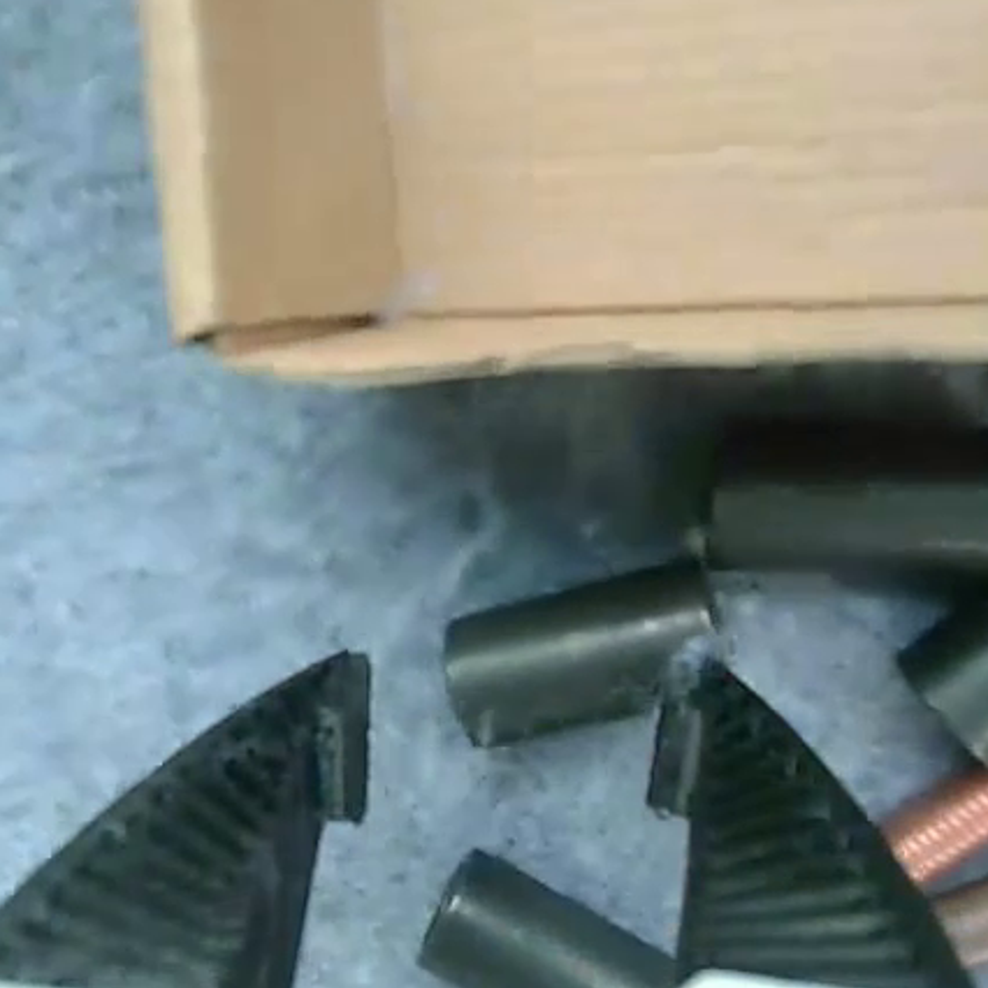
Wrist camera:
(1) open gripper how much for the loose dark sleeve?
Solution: 1.7 cm.
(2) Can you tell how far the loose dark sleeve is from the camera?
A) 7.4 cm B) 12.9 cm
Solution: B)
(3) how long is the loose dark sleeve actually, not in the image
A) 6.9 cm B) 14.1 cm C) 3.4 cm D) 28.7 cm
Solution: C)
